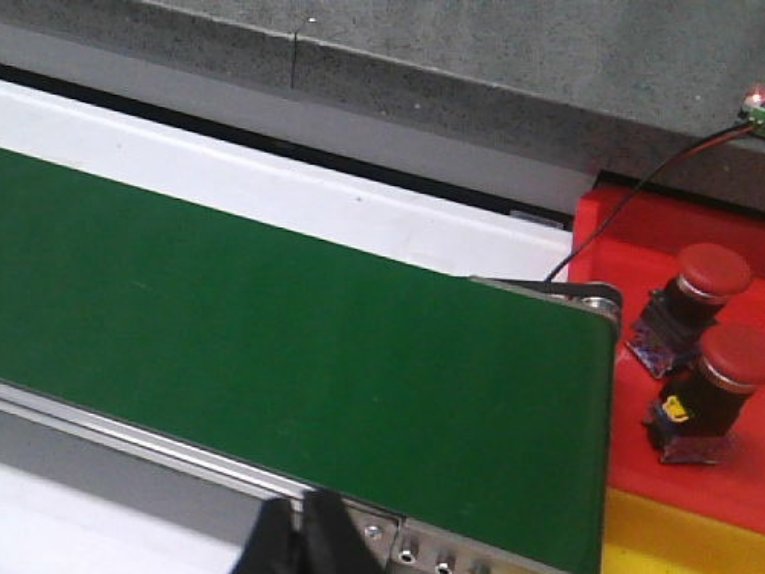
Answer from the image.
<question>To push the red tray at pixel (x=742, y=481) off the nearer of the photo's left and right edges, which side of it do I poke, left or right?</question>
<answer>Left</answer>
<question>To tow the red tray at pixel (x=742, y=481) further from the centre of the photo, which side of it should the rope be tied to, left or right?</question>
<answer>Right</answer>
